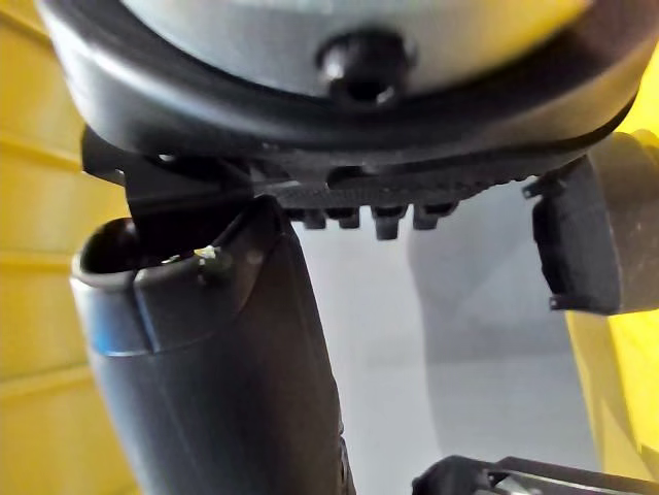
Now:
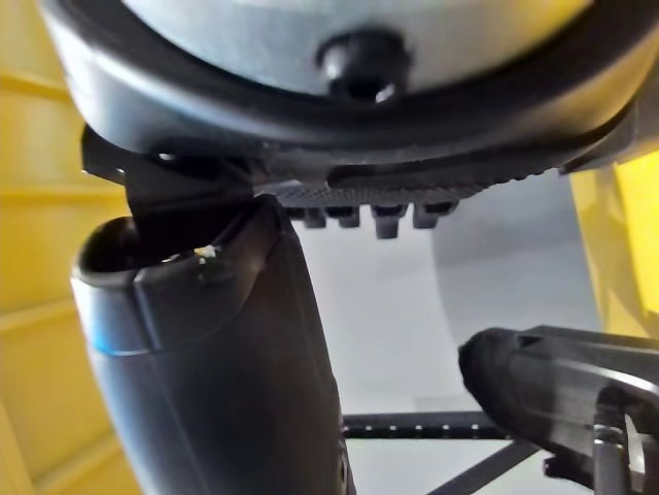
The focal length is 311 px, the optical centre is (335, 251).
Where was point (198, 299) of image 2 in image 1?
on the gripper
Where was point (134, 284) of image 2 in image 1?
on the gripper
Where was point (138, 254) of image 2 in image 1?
on the gripper
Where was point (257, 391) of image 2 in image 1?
on the gripper
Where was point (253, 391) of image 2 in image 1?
on the gripper
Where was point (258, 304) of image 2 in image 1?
on the gripper
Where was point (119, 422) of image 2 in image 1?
on the gripper
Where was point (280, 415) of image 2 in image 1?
on the gripper
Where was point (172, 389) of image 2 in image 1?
on the gripper
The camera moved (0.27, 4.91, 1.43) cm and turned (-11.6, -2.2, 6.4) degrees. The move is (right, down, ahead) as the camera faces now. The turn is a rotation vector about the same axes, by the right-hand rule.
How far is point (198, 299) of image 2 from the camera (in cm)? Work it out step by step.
In image 1: it moves with the camera, so can't triangulate
Depth by eye: about 6.0 cm
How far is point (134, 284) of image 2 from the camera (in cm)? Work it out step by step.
In image 1: it moves with the camera, so can't triangulate
Depth by eye: about 5.7 cm
